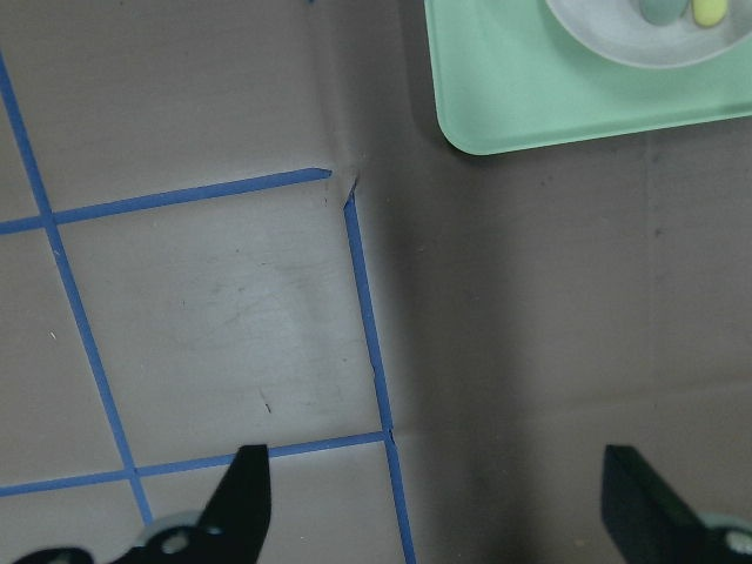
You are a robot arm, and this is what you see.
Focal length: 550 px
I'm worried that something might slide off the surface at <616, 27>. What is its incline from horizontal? about 3 degrees
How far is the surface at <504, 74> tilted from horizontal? about 0 degrees
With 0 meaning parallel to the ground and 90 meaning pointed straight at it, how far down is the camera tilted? about 73 degrees
